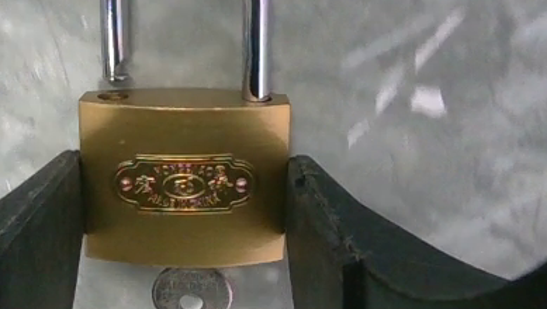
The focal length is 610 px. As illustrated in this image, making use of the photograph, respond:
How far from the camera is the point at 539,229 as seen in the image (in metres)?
0.167

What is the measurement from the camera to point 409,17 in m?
0.145

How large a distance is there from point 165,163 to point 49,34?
4.3 centimetres

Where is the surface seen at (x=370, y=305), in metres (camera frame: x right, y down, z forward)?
(0.010, 0.016, 0.067)

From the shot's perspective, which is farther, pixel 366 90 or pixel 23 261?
pixel 366 90

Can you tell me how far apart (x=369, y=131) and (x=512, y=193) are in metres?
0.041

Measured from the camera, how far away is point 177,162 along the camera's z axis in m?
0.135

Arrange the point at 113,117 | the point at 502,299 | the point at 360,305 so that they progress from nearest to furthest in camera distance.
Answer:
the point at 502,299 → the point at 360,305 → the point at 113,117

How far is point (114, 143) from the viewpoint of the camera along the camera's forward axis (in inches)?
5.26

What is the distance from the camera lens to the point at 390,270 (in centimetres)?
7.8

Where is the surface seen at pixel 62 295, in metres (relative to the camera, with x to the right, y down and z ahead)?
(-0.039, 0.026, 0.113)

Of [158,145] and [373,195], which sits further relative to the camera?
[373,195]

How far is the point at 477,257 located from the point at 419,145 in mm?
36

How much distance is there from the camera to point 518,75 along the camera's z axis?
152mm

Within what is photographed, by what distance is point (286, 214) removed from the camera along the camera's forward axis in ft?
0.449

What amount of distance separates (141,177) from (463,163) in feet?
0.264

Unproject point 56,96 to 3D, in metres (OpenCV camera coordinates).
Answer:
(-0.053, -0.014, 0.145)

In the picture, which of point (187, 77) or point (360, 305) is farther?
point (187, 77)

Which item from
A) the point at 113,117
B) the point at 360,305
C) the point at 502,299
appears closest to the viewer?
the point at 502,299

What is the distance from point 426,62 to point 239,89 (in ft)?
0.149

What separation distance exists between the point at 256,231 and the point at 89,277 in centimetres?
5.2

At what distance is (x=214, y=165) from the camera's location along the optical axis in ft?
0.445

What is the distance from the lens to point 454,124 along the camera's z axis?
155mm
